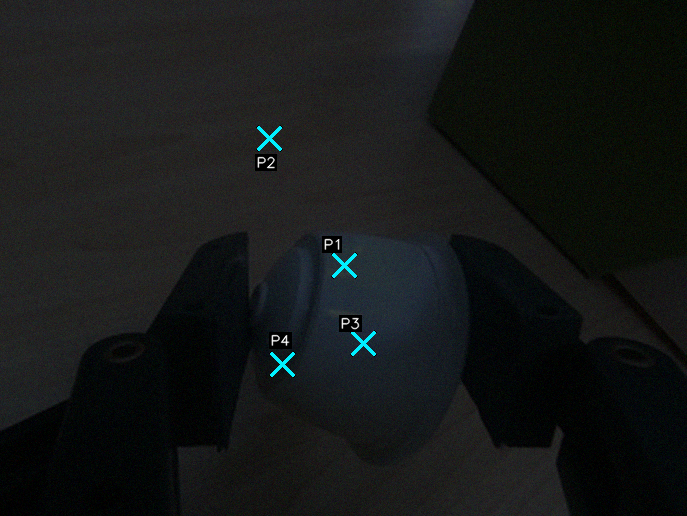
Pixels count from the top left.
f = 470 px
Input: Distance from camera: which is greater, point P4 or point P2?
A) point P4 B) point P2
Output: B)
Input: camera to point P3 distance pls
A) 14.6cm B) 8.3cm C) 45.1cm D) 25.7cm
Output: B)
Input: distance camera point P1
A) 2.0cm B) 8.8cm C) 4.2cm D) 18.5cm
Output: B)
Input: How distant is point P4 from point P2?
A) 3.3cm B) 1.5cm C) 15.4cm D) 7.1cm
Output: C)
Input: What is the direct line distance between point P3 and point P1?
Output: 1.5cm.
